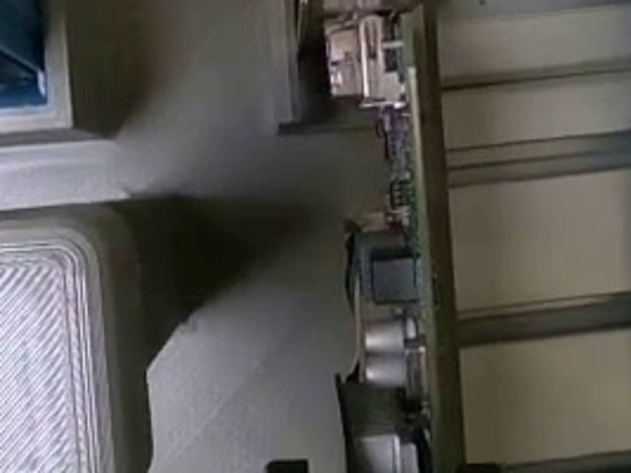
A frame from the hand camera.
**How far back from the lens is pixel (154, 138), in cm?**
21.8 cm.

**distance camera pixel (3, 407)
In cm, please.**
7.9 cm.

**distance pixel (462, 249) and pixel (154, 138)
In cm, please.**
7.8 cm.

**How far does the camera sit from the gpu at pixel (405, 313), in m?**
0.148 m.

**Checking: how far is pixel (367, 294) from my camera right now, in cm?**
14.9 cm.

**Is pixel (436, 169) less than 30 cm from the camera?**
Yep.

